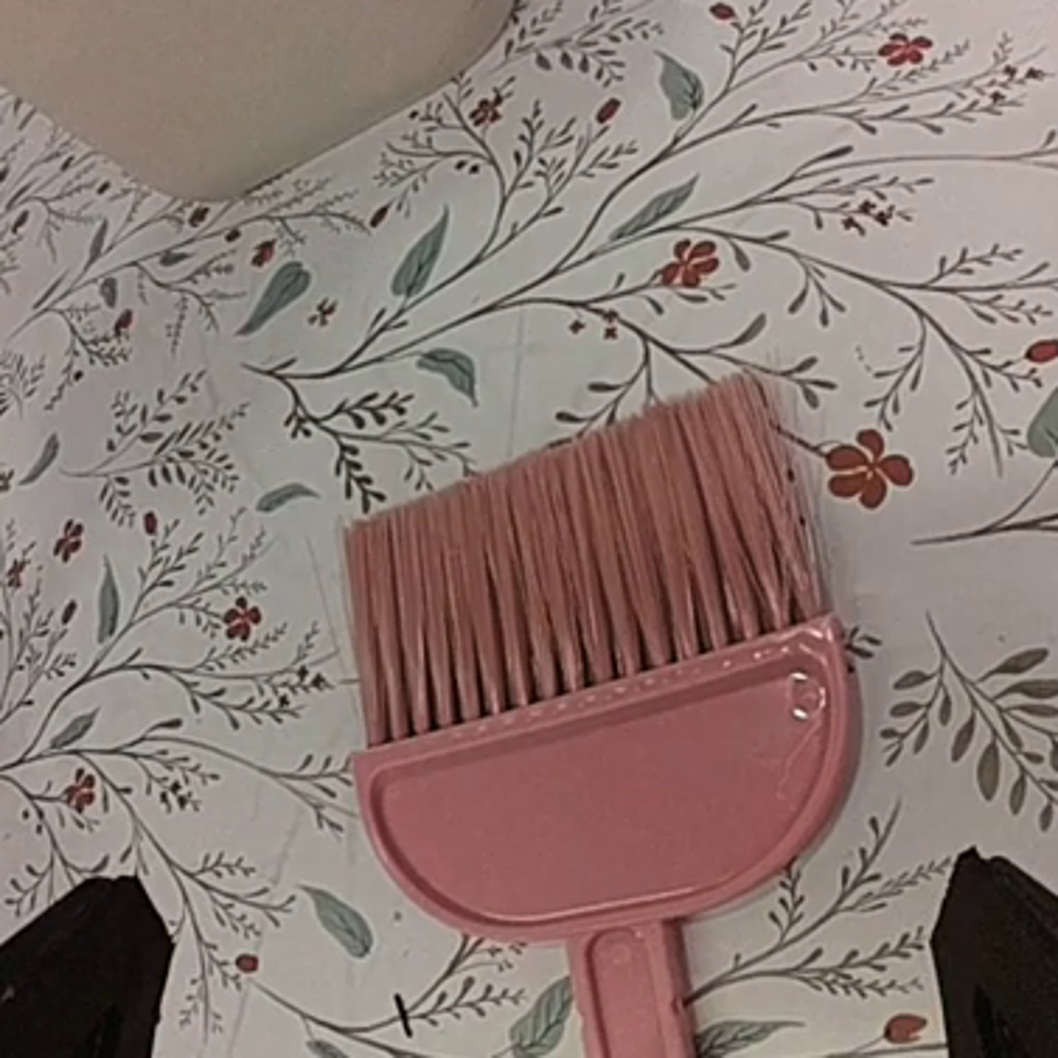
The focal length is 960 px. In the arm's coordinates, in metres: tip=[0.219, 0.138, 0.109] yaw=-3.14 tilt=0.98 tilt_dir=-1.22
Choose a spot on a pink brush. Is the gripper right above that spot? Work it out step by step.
Pink brush: pixel (613, 697)
Going straight down, the gripper lands at: (773, 899)
Error right in the image ≈ -0.030 m
Error up in the image ≈ 0.045 m
Image right, in the arm's axes = (cos(yaw), sin(yaw)) = (cos(-3.14), sin(-3.14)) = (-1.000, -0.002)
Image up, in the arm's axes = (-sin(yaw), cos(yaw)) = (0.002, -1.000)
Move = error right × image right + error up × image up = -0.030 × (-1.000, -0.002) + 0.045 × (0.002, -1.000) = (0.030, -0.045) m
New position = tip + move = (0.219, 0.138) + (0.030, -0.045) = (0.249, 0.093) m
Distance to move = √(0.030² + (-0.045)²) = 0.054 m
Lined up (within 0.02 m)? 0.054 ≥ 0.02, so no
